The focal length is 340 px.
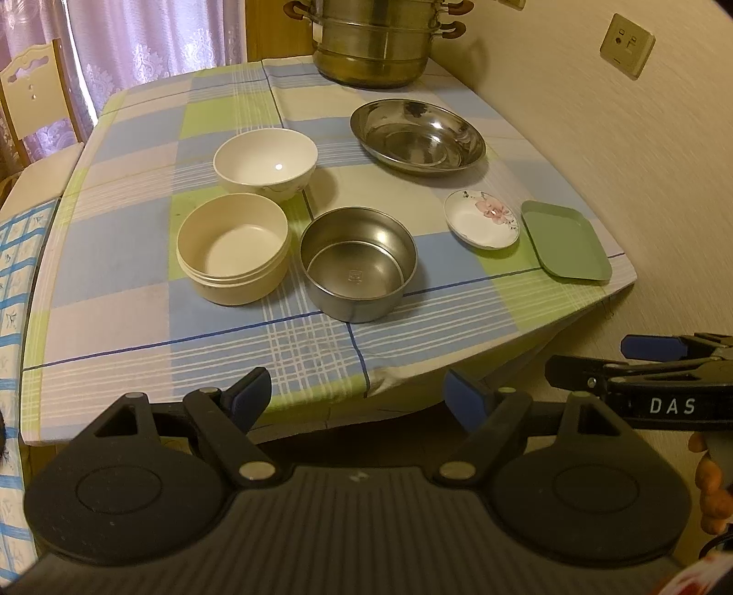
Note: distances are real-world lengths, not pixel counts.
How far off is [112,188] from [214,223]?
0.23 meters

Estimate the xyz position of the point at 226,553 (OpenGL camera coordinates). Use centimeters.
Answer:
(-2.0, -3.9, -3.7)

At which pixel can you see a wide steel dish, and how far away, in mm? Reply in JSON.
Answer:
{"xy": [417, 137], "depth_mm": 525}

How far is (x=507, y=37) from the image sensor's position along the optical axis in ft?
1.75

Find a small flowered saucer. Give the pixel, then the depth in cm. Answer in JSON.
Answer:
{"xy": [483, 219], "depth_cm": 43.2}

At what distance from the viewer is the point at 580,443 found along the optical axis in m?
0.06

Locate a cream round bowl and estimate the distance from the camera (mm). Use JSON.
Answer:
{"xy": [233, 247], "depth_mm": 371}

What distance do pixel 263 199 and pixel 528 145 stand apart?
534 millimetres

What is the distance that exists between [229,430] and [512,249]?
1.374ft

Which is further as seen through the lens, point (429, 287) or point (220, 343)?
point (429, 287)

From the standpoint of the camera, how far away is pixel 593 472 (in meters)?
0.05

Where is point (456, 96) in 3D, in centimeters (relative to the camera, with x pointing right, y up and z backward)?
(22.2, 43.9, -65.7)

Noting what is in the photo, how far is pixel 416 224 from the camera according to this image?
41.7 centimetres

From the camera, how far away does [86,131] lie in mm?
1127

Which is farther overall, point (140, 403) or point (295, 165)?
point (295, 165)

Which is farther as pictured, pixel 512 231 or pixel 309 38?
pixel 309 38

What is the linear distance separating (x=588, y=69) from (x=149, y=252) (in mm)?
731

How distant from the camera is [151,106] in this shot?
0.55 metres

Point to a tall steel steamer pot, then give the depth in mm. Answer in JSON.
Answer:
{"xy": [376, 41], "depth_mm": 524}

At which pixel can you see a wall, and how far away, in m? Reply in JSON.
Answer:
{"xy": [642, 182], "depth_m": 0.379}

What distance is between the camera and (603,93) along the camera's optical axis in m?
0.39

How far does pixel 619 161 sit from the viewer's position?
16.16 inches

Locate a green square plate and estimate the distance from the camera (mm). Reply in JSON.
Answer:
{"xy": [566, 240], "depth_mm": 431}
